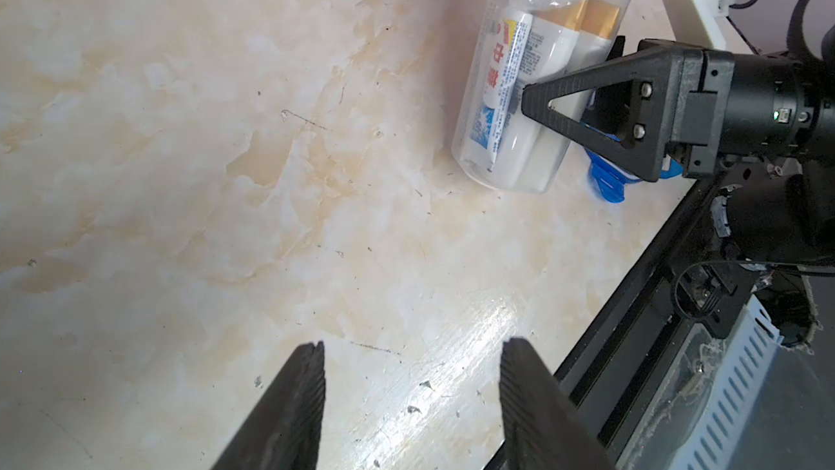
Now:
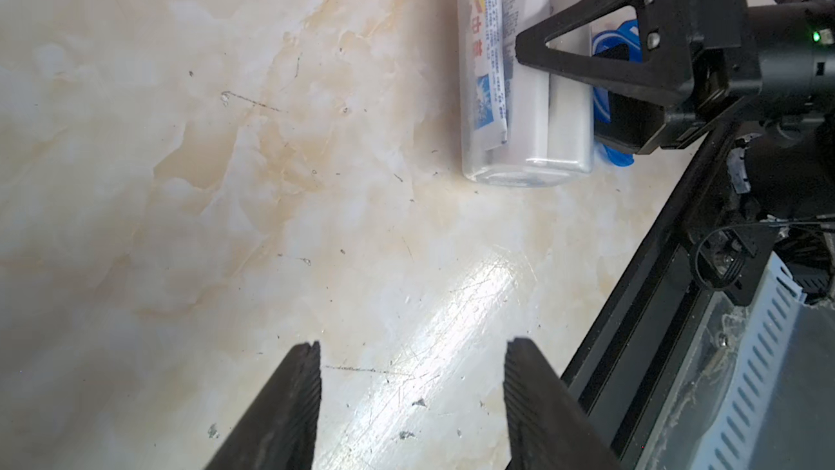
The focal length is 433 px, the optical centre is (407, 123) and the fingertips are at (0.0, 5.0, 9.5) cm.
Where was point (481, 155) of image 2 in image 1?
[489, 178]
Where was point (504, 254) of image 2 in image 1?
[505, 268]
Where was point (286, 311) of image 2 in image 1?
[321, 292]
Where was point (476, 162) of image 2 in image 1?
[484, 185]
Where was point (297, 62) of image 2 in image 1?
[342, 90]
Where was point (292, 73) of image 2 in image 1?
[338, 99]
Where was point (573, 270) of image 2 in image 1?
[565, 288]
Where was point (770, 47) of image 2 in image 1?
[738, 94]
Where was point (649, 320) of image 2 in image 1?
[632, 341]
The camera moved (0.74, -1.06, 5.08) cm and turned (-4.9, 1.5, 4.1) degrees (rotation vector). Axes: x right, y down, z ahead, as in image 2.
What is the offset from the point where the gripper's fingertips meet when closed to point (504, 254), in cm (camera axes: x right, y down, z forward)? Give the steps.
In image 1: (505, 268)
Lens distortion: small, but non-square pixels can throw off triangulation
Depth ~ 26.5 cm
Right of the camera ~ 5.9 cm
Down from the camera ~ 7.6 cm
From the fingertips = (right, down, depth) - fingertips = (5.9, 7.6, 26.5) - (0.0, 5.0, 9.5) = (5.9, 2.6, 17.0) cm
Would closing now pinch that exact spot? no
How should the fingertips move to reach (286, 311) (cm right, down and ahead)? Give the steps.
In image 1: (321, 292)
Lens distortion: small
Without the rotation = (321, 292) rotated by (4.9, -1.5, -4.1) degrees = (323, 257)
Parallax in y = 257 - 311 = -54 px
Pixels from centre = 257 - 123 = 134 px
Depth = (focal length * move down - pixels from centre * move ahead) / parallax = (433 * (-1.06) - 134 * 5.08) / (-54) = (-458.98 - 680.72) / (-54) = -1139.7 / (-54) = 21.1 cm
Right of the camera ~ -5.9 cm
Down from the camera ~ 8.6 cm
From the fingertips = (right, down, depth) - fingertips = (-5.9, 8.6, 21.1) - (0.0, 5.0, 9.5) = (-5.9, 3.6, 11.6) cm
Would closing now pinch that exact spot? no
